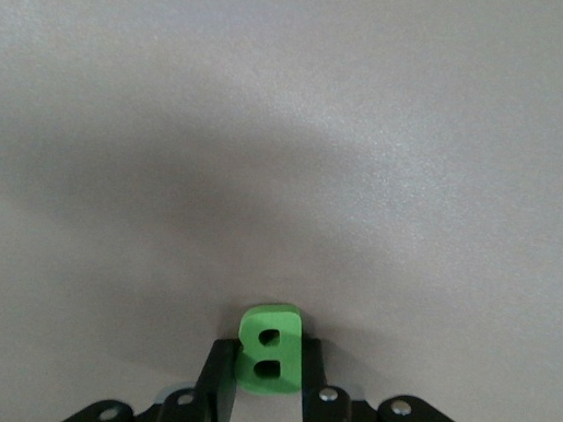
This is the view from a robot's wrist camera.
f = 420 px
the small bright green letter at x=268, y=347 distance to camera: 15 cm
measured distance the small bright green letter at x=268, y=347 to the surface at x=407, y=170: 8 cm
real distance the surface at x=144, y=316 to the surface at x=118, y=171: 5 cm
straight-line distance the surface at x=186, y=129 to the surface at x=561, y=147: 14 cm
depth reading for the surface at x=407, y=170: 15 cm
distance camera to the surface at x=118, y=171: 15 cm
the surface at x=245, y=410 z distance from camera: 16 cm
